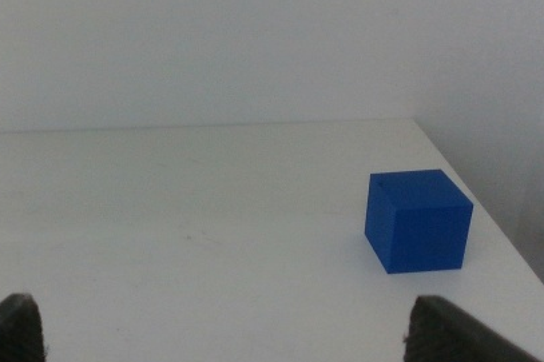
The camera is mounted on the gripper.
- Give the horizontal offset in the image from the fingertips to the blue cube.
A) right by 134 millimetres B) left by 134 millimetres
- A) right by 134 millimetres
- If the hand keeps moving straight where it points, how far until the fingertips are level with the blue cube?
A) 737 millimetres B) 247 millimetres C) 356 millimetres D) 512 millimetres
- B) 247 millimetres
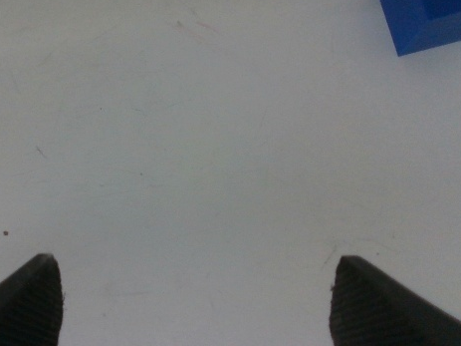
- Give the horizontal offset in the image from the fingertips to the blue cube near 436,18.
A) right by 133 millimetres B) left by 133 millimetres
- A) right by 133 millimetres
- If the hand keeps moving straight where it points, how far until the fingertips are level with the blue cube near 436,18?
A) 152 millimetres B) 289 millimetres
- A) 152 millimetres
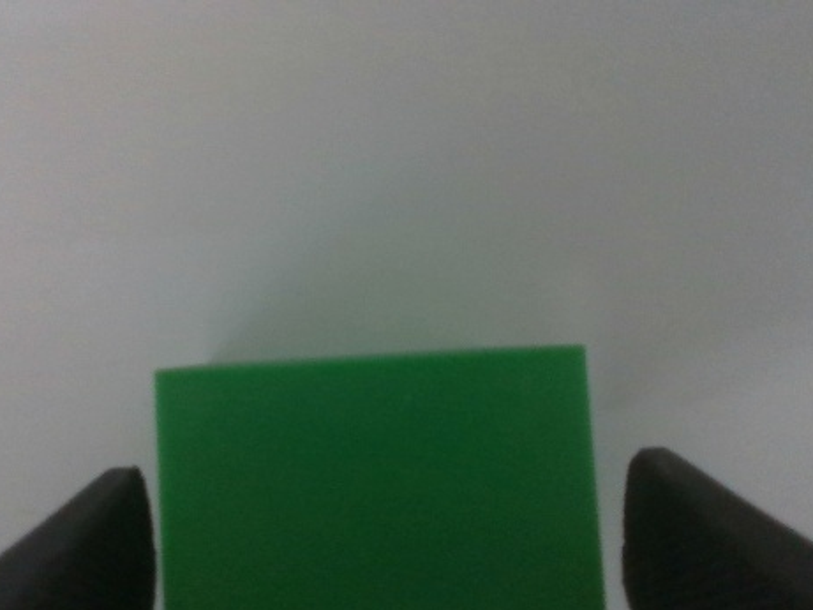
- Give the horizontal offset in the image from the fingertips to the green cube. Measure in millimetres.
- Left by 5 millimetres.
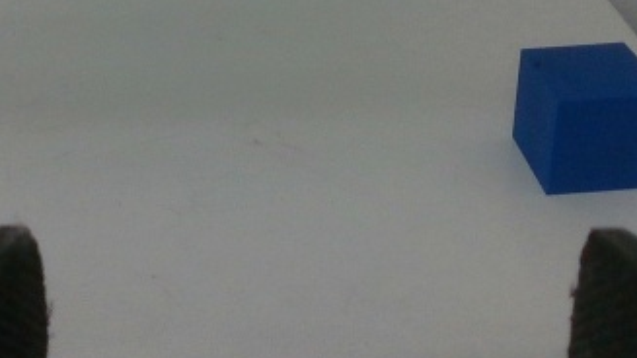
- Give the horizontal offset in the image from the fingertips to the blue cube.
A) right by 135 millimetres B) left by 135 millimetres
- A) right by 135 millimetres
